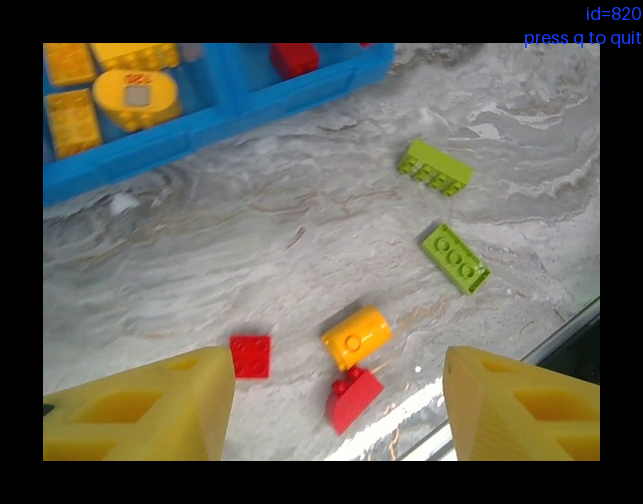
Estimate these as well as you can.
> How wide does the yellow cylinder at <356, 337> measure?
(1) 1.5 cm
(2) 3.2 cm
(2)
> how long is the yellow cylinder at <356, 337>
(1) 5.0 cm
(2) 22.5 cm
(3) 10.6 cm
(1)
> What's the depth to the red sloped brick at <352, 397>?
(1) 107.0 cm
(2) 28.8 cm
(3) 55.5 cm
(2)
